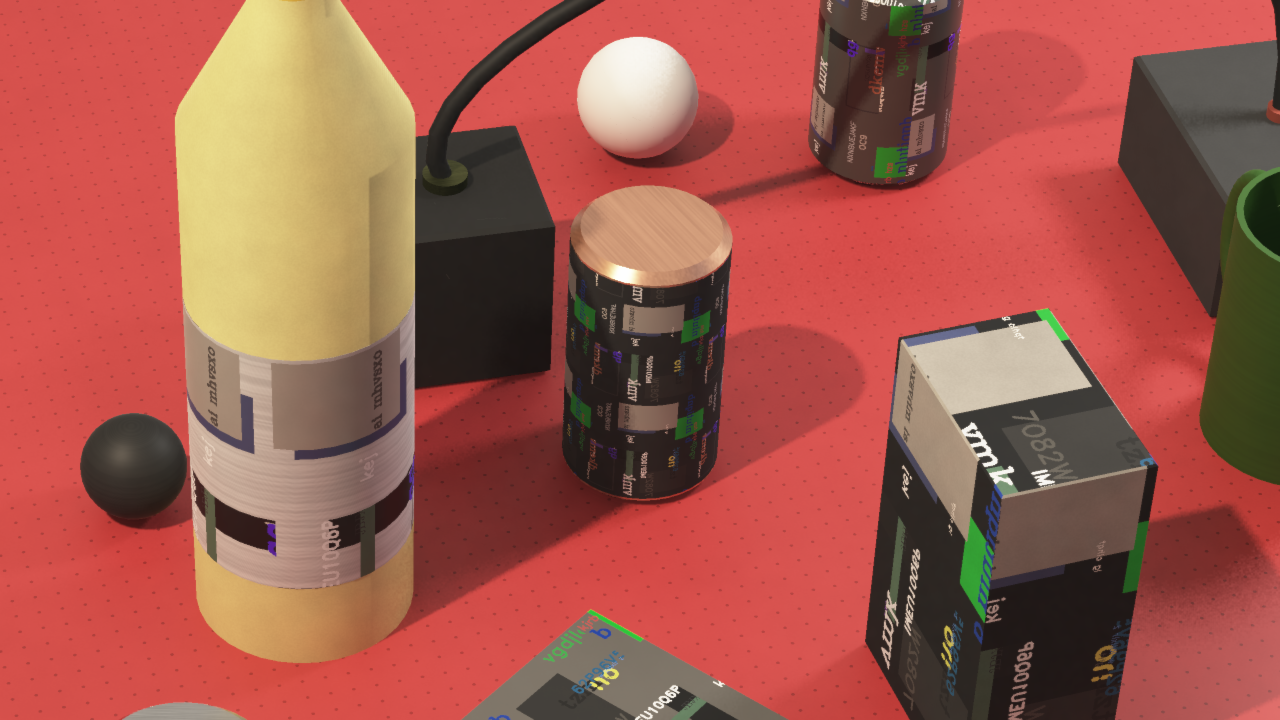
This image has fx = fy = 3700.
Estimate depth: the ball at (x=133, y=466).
1.5 meters
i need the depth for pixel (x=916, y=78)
1.7 meters
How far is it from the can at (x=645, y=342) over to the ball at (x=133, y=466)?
0.2 meters
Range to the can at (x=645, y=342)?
1.5 meters
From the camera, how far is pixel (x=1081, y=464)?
1.3 meters
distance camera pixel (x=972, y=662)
1.4 meters
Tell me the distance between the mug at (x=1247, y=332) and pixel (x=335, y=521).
0.4 meters
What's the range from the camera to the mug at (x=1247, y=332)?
1.5 meters
